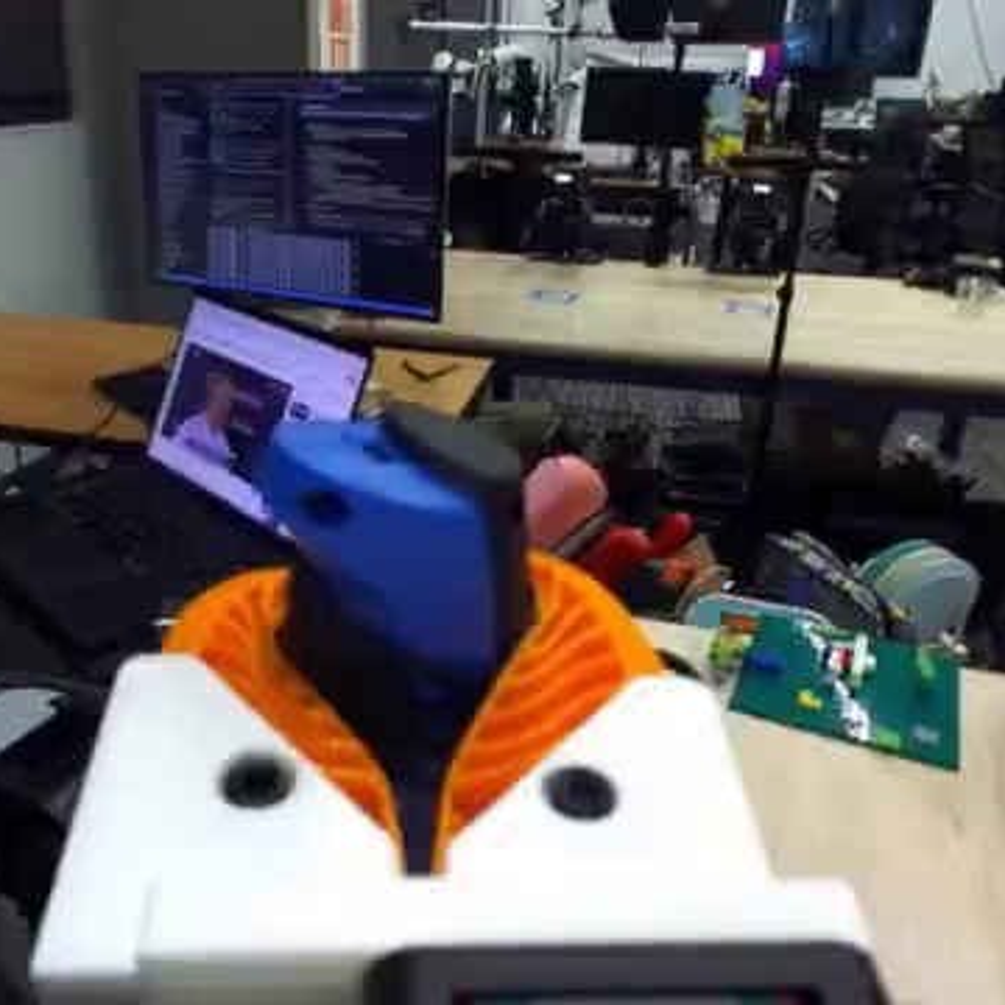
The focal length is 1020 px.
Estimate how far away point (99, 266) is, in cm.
336.3
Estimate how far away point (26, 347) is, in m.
1.975
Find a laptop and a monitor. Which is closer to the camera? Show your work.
Laptop: at (101, 545), depth ≈ 100.4 cm
Monitor: at (294, 157), depth ≈ 159.0 cm
Depths: 100.4 < 159.0
Closer: laptop
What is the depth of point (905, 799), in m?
0.689
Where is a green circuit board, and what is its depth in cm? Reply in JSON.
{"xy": [841, 685], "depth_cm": 80.3}
